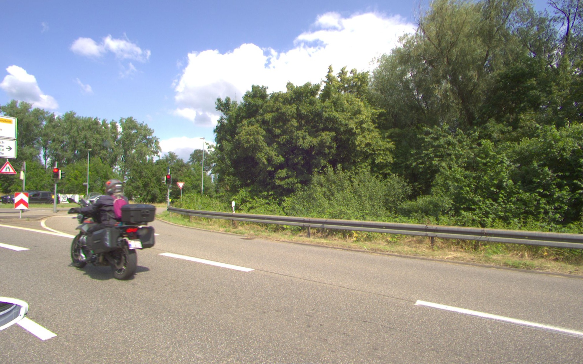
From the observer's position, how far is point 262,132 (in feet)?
71.3

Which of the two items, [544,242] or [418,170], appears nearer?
[544,242]

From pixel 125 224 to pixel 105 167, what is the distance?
288 feet

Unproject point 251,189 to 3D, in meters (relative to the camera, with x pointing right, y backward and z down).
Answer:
(-3.22, -23.96, 0.13)

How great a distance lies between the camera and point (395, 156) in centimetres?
2409

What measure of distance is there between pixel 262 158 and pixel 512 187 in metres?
14.7

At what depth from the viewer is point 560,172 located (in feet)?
32.9

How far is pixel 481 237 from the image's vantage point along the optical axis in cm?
735

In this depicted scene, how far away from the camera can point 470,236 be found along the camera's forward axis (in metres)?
7.53

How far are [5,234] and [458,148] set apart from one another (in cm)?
2130

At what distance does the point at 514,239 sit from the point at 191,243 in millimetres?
8633

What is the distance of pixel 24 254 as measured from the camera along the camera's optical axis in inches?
275

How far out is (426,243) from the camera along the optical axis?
28.2 ft

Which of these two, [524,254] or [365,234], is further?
[365,234]

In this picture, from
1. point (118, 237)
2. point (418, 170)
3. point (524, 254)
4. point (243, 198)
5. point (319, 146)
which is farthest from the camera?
point (418, 170)

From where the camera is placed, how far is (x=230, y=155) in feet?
90.6

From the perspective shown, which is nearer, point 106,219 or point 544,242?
point 106,219

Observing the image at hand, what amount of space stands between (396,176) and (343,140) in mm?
5296

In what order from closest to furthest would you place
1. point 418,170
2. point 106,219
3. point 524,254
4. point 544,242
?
point 106,219 → point 544,242 → point 524,254 → point 418,170

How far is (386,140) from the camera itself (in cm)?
2387

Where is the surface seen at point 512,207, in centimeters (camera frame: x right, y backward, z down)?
(741, -1000, 65)

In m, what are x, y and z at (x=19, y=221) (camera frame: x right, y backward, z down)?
(-12.47, -13.64, 1.49)

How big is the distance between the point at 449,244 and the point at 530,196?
3350mm
